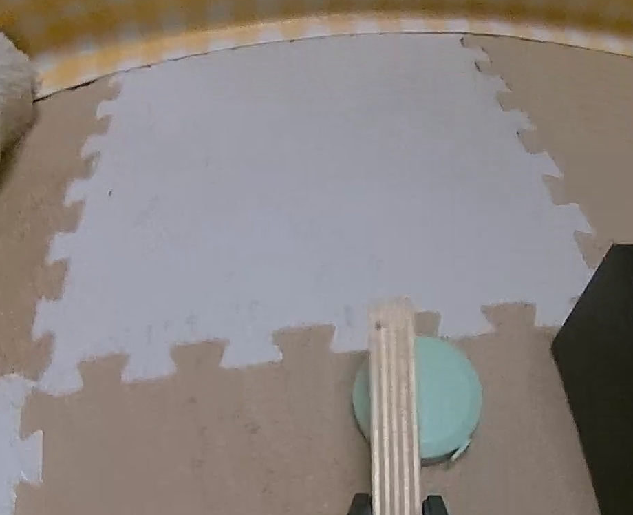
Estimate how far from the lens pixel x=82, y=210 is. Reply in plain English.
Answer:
The distance between the lens and pixel x=82, y=210 is 282 mm.
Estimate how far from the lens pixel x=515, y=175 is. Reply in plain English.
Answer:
The distance between the lens and pixel x=515, y=175 is 284 mm.
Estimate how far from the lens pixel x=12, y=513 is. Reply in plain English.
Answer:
The distance between the lens and pixel x=12, y=513 is 172 mm.
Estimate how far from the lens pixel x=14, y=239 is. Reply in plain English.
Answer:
The distance between the lens and pixel x=14, y=239 is 274 mm.
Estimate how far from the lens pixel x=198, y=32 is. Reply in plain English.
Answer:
The distance between the lens and pixel x=198, y=32 is 400 mm.
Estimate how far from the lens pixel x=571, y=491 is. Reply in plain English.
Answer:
The distance between the lens and pixel x=571, y=491 is 165 mm.
